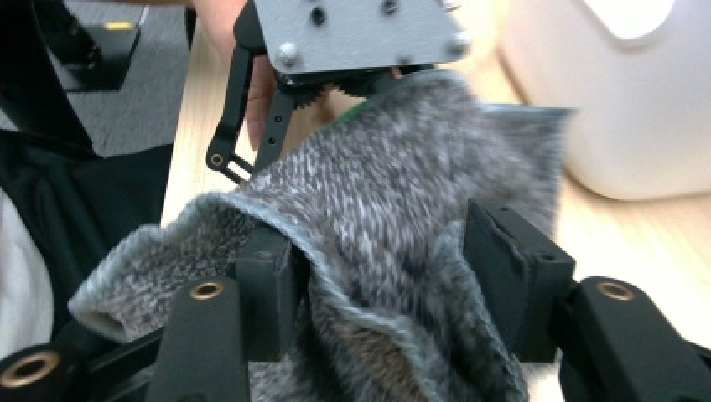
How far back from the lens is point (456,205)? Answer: It's roughly 5.5 in from the lens.
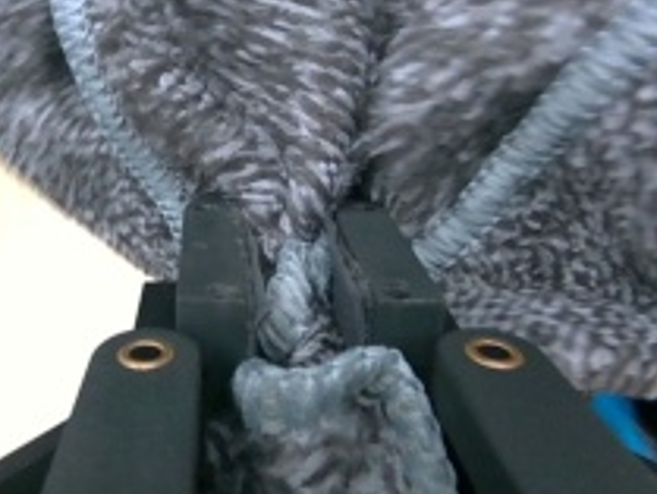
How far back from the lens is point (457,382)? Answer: It's roughly 2.8 in from the lens.
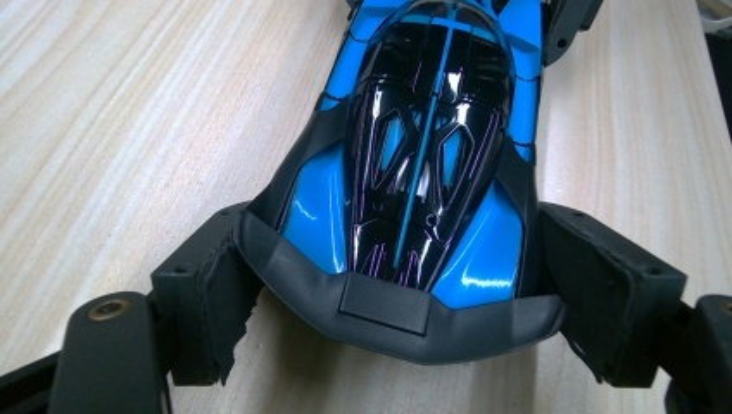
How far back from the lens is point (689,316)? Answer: It's roughly 2.4 in from the lens.
